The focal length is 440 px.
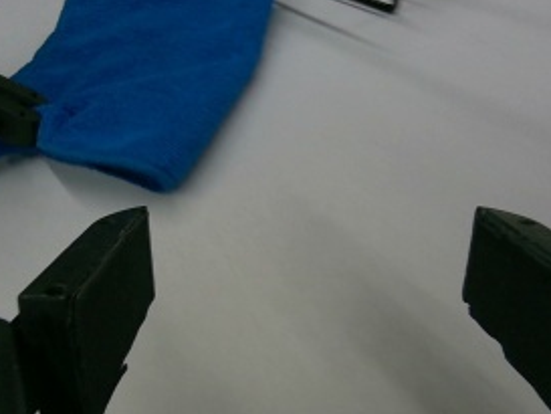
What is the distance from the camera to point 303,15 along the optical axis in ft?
0.87

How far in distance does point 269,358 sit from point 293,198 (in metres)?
0.07

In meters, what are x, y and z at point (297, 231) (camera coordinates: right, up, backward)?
(0.009, -0.010, -0.177)

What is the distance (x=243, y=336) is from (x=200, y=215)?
0.197ft

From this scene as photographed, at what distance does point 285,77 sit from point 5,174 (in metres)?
0.17

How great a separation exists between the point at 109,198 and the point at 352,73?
0.14 m

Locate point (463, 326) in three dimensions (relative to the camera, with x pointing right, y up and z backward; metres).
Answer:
(0.060, -0.038, -0.142)

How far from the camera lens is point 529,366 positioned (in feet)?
0.27

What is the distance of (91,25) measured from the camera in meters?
0.30

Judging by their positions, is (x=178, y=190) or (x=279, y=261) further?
(x=178, y=190)

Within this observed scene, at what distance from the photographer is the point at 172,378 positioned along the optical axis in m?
0.15

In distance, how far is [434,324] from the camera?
0.474 ft

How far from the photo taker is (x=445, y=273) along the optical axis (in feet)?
0.50

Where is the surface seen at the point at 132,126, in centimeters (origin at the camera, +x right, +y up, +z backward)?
(-7.3, 4.1, -22.3)

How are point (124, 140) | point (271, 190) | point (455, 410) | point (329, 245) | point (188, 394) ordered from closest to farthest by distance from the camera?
point (455, 410) → point (188, 394) → point (329, 245) → point (271, 190) → point (124, 140)

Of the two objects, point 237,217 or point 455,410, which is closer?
point 455,410

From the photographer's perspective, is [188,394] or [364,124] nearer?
[188,394]

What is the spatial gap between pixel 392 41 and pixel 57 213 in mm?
193

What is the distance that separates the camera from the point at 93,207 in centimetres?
21.2

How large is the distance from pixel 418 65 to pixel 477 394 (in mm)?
153

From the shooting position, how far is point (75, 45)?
291mm

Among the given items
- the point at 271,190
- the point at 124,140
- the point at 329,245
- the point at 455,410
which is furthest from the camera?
the point at 124,140

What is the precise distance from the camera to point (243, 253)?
17.7 cm
